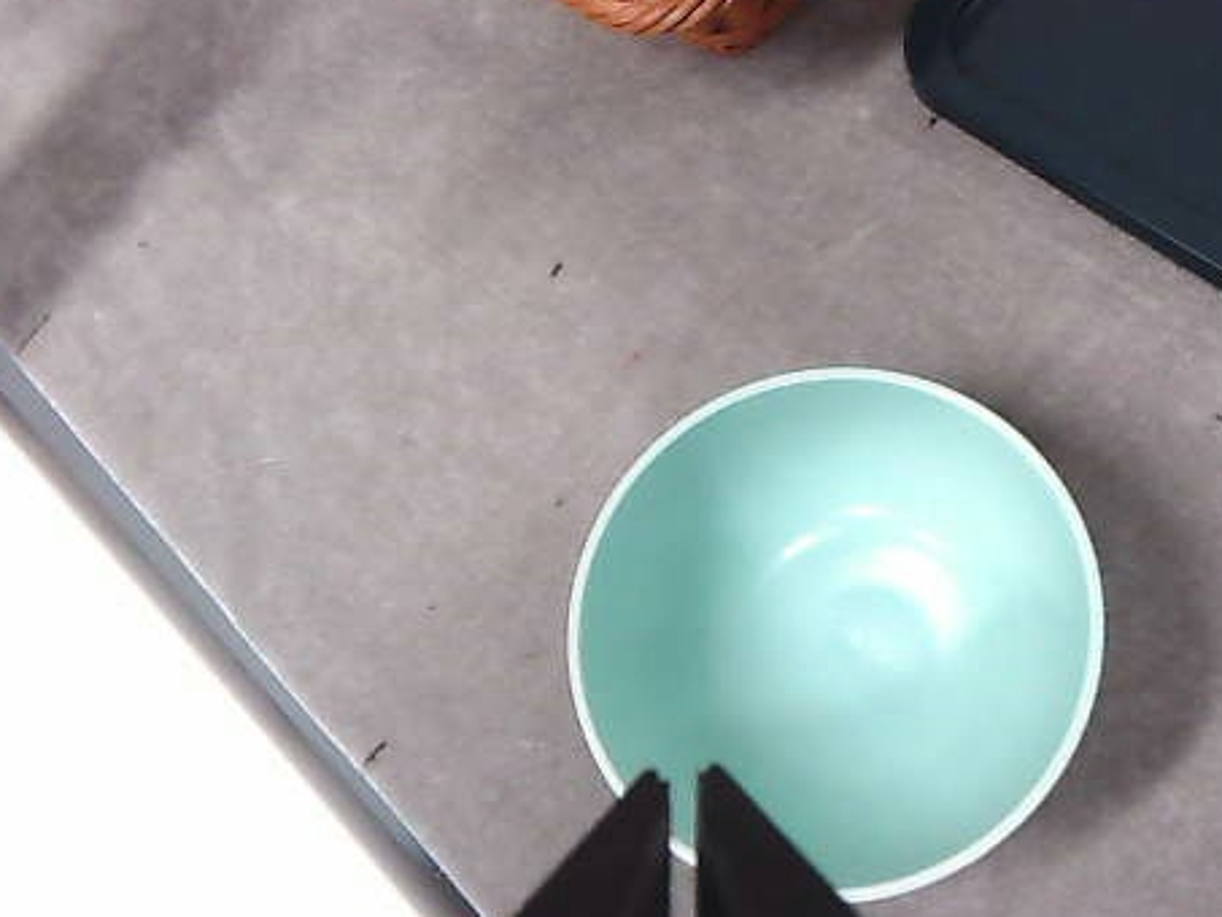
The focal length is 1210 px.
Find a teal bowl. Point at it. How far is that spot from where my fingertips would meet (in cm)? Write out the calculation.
Where the fingertips would meet: at (686, 809), depth: about 12.3 cm
Teal bowl: at (837, 602), depth: about 31.6 cm
Ahead = object depth - fingertip depth = 31.6 - 12.3 = 19.3 cm
Right of the fingertips: about 4.1 cm
Down from the fingertips: about -0.7 cm
Total distance = sqrt(ahead^2 + right^2 + down^2) = sqrt(19.3^2 + 4.1^2 + (-0.7)^2) = 19.7 cm
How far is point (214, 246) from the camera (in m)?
0.43
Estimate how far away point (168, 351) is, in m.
0.43
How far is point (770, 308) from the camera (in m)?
0.35
